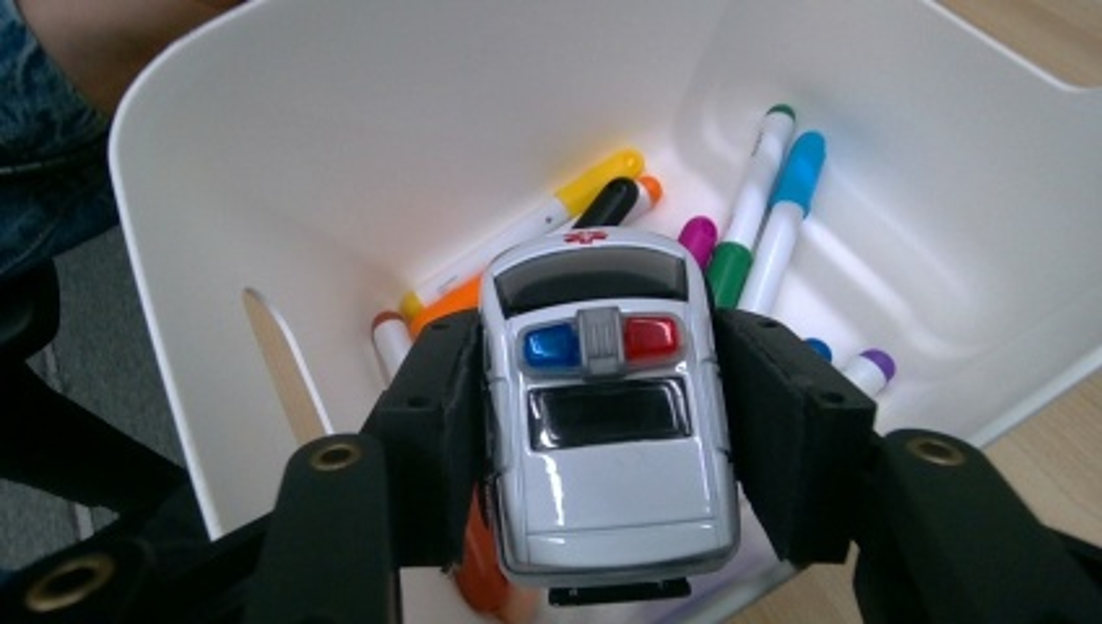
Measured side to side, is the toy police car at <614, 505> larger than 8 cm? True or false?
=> false
